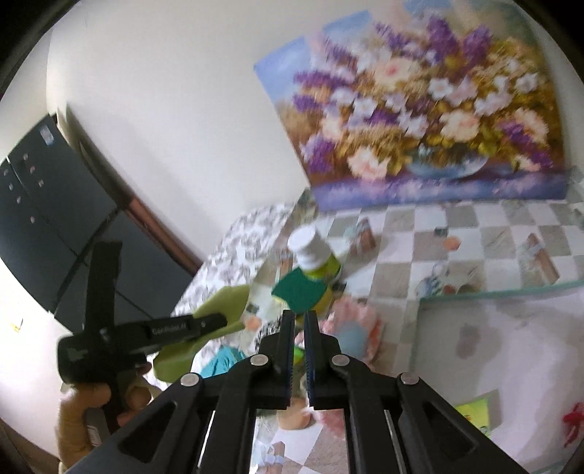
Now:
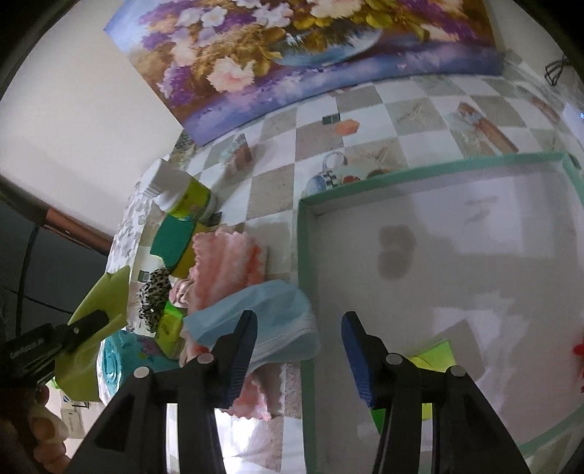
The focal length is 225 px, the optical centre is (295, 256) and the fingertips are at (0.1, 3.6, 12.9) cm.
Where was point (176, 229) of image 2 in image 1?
[306, 285]
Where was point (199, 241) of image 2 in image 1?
[340, 306]
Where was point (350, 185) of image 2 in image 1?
[451, 296]
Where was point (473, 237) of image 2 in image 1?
[514, 339]
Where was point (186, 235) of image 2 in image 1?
[317, 295]
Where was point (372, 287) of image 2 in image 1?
[450, 361]
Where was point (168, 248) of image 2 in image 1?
[296, 298]
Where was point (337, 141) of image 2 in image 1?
[444, 254]
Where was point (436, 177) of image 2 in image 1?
[502, 298]
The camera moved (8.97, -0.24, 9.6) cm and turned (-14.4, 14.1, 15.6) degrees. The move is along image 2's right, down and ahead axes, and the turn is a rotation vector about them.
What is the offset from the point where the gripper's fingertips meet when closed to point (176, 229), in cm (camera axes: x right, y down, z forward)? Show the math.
Match in image 1: (306, 285)
Lens distortion: too large to triangulate
Depth by eye ~ 28.0 cm
Right of the camera ~ -16.6 cm
Down from the camera ~ -3.9 cm
Offset = (right, down, depth) - fingertips = (-16.6, -3.9, 28.0) - (0.1, 3.6, 12.9) = (-16.7, -7.5, 15.1) cm
If I closed now, would that point be between the fingertips? no
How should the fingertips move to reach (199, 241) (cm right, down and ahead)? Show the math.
Match in image 1: (340, 306)
Lens distortion: too large to triangulate
Depth by eye ~ 21.2 cm
Right of the camera ~ -9.7 cm
Down from the camera ~ -1.6 cm
Offset = (right, down, depth) - fingertips = (-9.7, -1.6, 21.2) - (0.1, 3.6, 12.9) = (-9.8, -5.2, 8.3) cm
If I closed now, would that point be between the fingertips? no
